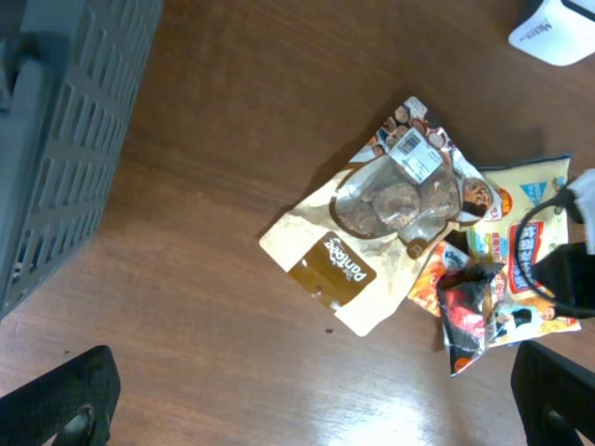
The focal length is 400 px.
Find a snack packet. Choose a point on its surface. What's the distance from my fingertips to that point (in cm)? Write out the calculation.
Where the fingertips would meet: pixel (315, 366), depth ≈ 9.5 cm
Snack packet: pixel (351, 242), depth ≈ 41.9 cm
Forward = object depth - fingertip depth = 41.9 - 9.5 = 32.4 cm
Right of the fingertips ≈ 3.4 cm
Down from the fingertips ≈ -1.5 cm
Total distance = √(forward² + right² + down²) = √(32.4² + 3.4² + (-1.5)²) = 32.6 cm
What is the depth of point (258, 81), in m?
0.415
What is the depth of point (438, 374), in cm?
48.7
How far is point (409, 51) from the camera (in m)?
0.445
